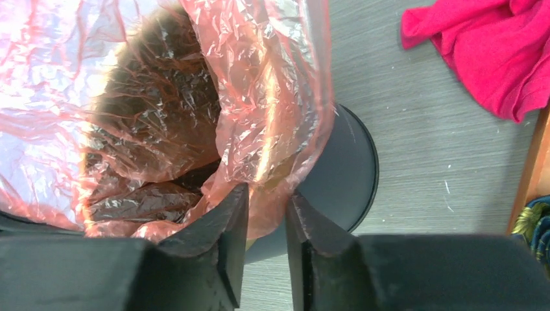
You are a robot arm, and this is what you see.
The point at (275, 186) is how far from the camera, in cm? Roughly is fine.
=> 13
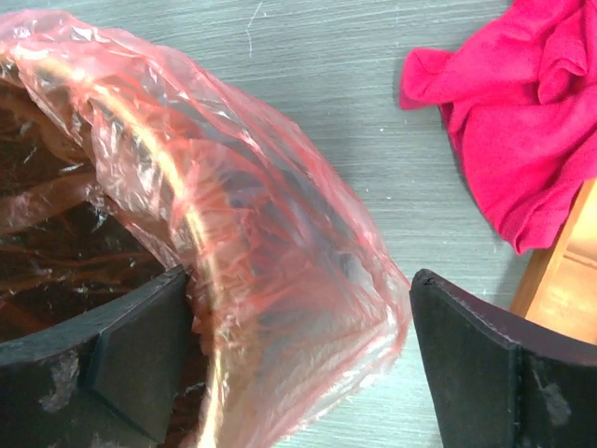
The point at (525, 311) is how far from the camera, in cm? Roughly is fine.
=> 31
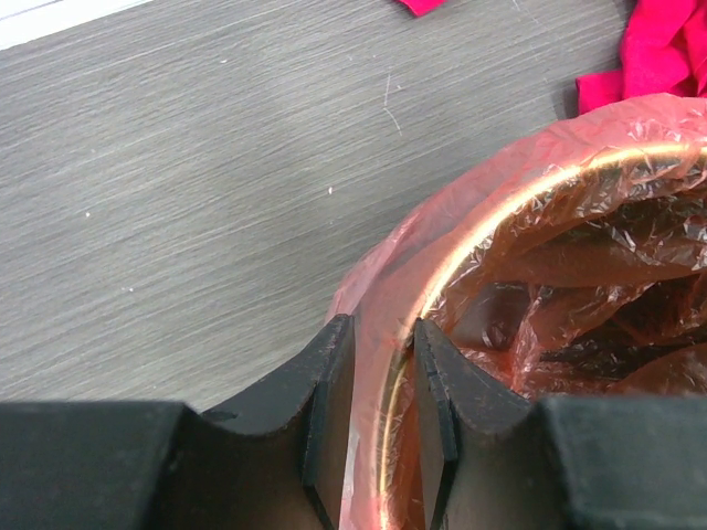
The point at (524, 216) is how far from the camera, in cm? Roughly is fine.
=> 15
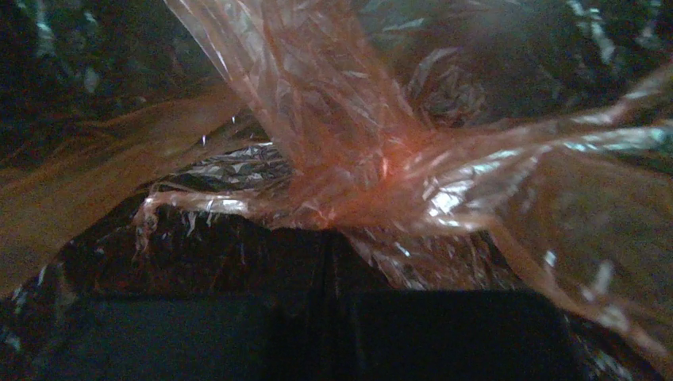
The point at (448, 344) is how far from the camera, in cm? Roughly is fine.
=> 3
